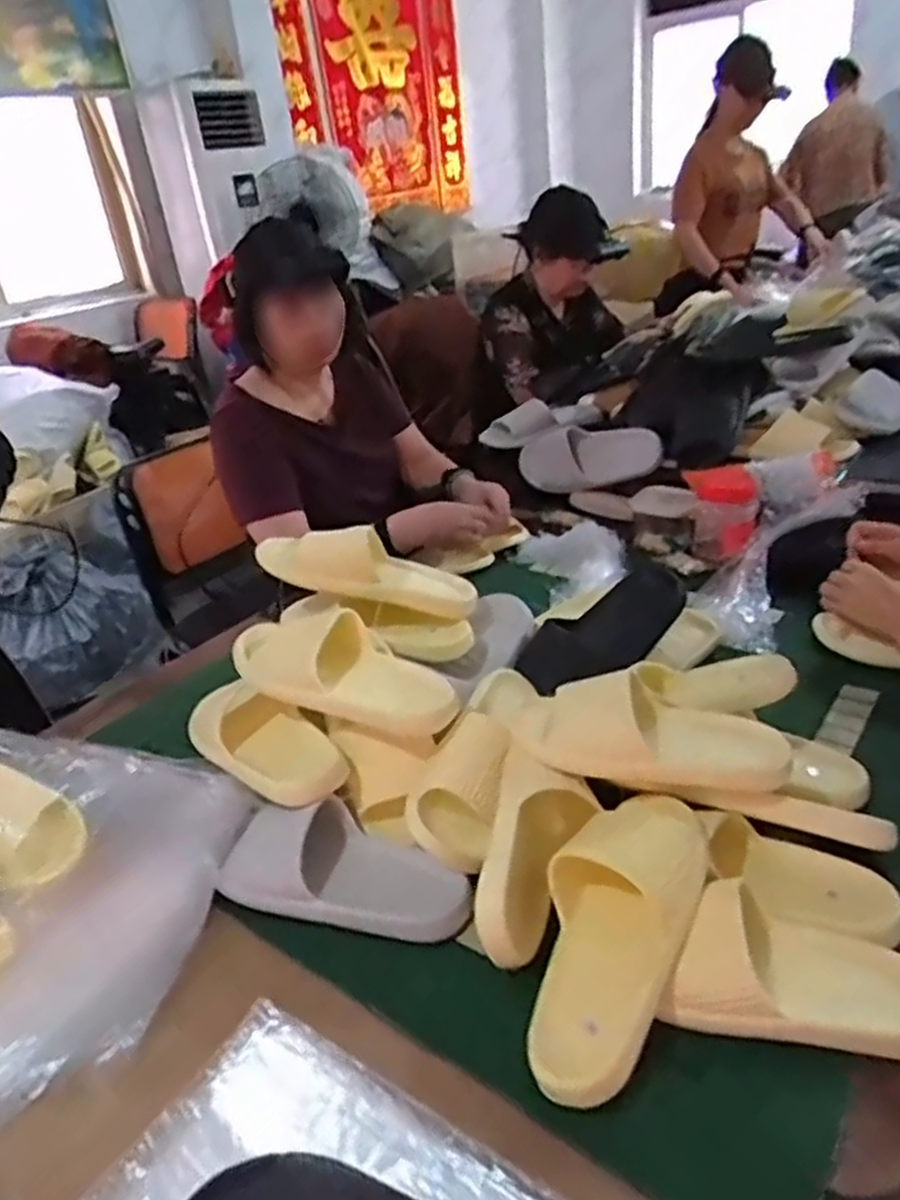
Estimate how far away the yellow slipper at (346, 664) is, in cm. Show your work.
Edges: (239, 637), (460, 708)
Physical span across the line of sight ≈ 23.8 cm
Span in pixels = √((460 - 239)² + (708 - 637)²) = 232 px
Focal length ≈ 790 px
Distance from the camera = focal length · physical span / span in pixels = 790 · 23.8 / 232 = 81.0 cm
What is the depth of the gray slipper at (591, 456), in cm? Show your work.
Edges: (518, 463), (662, 454)
Physical span across the line of sight ≈ 29.5 cm
Span in pixels = √((662 - 518)² + (463 - 454)²) = 144 px
Distance from the camera = focal length · physical span / span in pixels = 790 · 29.5 / 144 = 161.8 cm
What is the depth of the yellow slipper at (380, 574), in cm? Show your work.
Edges: (257, 544), (476, 590)
Physical span across the line of sight ≈ 26.6 cm
Span in pixels = √((476 - 257)² + (590 - 544)²) = 224 px
Distance from the camera = focal length · physical span / span in pixels = 790 · 26.6 / 224 = 93.8 cm
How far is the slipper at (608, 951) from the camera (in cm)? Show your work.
Edges: (656, 796), (549, 1101)
Physical span across the line of sight ≈ 24.7 cm
Span in pixels = √((656 - 549)² + (1101 - 796)²) = 323 px
Distance from the camera = focal length · physical span / span in pixels = 790 · 24.7 / 323 = 60.4 cm
